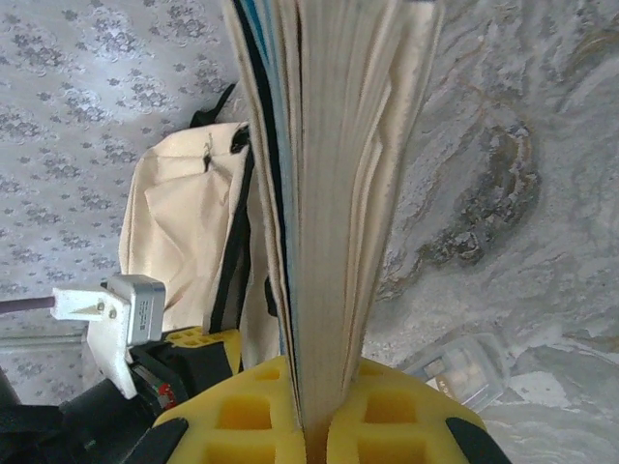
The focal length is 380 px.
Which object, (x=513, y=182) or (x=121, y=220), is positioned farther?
(x=121, y=220)

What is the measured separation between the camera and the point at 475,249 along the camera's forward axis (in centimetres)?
26.7

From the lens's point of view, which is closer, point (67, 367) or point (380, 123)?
point (380, 123)

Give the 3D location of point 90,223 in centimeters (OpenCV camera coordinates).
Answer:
(-39.8, -1.6, 67.7)

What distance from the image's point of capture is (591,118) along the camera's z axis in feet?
0.75

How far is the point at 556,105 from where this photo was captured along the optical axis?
0.795 feet

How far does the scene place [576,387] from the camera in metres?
0.21

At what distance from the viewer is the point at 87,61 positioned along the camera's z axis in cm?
46.3

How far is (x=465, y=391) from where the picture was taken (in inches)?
10.11

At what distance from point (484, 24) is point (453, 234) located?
163 millimetres

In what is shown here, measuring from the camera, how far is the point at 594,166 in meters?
0.22

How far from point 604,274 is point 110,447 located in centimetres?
31.4

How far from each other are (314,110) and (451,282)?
25.1 cm

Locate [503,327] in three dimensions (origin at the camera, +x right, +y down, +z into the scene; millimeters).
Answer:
(126, 62, 246)

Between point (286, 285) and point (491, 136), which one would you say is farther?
point (491, 136)

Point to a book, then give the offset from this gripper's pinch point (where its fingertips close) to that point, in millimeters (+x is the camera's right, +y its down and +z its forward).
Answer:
(329,193), offset (2, -41, -36)

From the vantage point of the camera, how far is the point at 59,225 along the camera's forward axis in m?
0.66

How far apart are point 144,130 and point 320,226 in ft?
1.92
